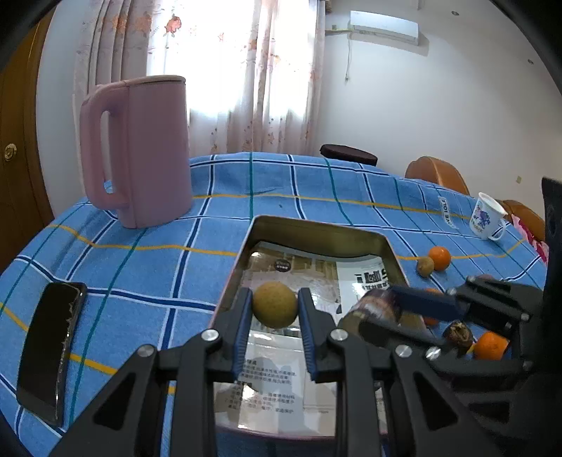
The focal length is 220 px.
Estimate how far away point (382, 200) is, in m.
0.395
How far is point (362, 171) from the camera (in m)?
0.412
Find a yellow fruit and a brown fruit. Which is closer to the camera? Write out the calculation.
Yellow fruit: at (274, 303), depth ≈ 10.9 cm
Brown fruit: at (426, 265), depth ≈ 22.6 cm
Compare the depths: 10.9 < 22.6
Closer to the camera: yellow fruit
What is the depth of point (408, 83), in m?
1.565
